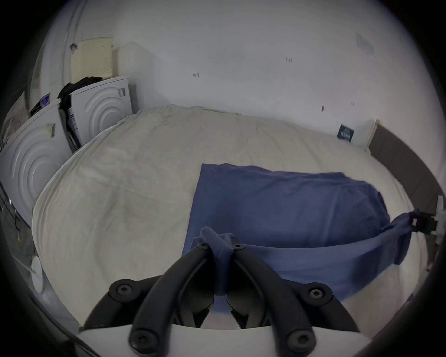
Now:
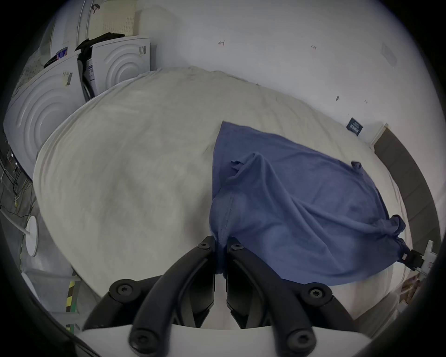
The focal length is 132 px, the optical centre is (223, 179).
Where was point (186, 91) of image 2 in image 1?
[155, 144]
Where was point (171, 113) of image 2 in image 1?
[135, 182]
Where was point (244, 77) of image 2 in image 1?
[224, 107]
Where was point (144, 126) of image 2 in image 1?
[111, 202]
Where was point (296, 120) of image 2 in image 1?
[277, 155]
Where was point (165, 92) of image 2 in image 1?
[135, 149]
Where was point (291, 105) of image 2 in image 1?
[273, 133]
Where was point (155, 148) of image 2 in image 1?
[119, 232]
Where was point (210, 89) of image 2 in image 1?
[181, 137]
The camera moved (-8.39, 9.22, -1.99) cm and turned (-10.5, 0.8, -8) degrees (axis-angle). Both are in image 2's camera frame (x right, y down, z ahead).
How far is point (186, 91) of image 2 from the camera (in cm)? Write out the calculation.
In image 1: (155, 144)
Lens distortion: too large to triangulate
Estimated depth ≈ 39.4 cm
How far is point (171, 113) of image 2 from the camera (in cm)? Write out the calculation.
In image 1: (135, 182)
Lens distortion: too large to triangulate
Estimated depth ≈ 28.6 cm
